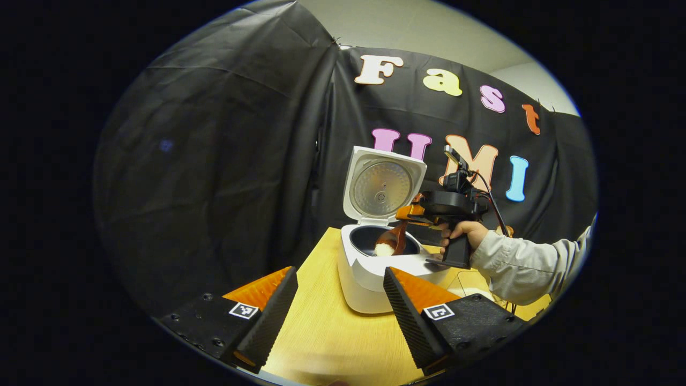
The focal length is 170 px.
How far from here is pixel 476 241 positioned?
8.22 inches

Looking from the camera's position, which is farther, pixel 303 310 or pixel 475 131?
pixel 475 131

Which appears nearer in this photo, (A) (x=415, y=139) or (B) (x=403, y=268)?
(B) (x=403, y=268)

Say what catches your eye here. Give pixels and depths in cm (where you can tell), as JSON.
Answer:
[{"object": "clear container", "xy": [472, 279]}, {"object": "wooden table", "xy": [322, 332]}, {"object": "white rice cooker", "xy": [370, 284], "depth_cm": 26.7}, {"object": "wooden spoon", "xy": [393, 239]}]

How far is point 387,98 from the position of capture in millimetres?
758

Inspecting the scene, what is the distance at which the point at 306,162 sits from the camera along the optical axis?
0.76 metres

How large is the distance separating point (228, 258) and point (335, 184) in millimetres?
623

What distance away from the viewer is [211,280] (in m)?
0.33

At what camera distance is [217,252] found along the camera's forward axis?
1.199ft

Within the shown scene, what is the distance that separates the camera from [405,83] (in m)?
0.70

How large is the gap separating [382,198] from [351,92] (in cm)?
72.7

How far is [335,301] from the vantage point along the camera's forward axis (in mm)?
351

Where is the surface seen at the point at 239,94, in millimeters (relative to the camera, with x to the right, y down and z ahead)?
(-266, -300, 306)

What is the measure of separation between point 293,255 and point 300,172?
0.51 m

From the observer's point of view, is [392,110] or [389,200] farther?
[392,110]

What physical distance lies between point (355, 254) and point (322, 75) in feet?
3.03

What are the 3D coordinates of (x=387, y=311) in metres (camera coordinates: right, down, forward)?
(0.105, 0.301, 0.304)

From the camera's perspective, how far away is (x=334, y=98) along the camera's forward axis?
75.8cm
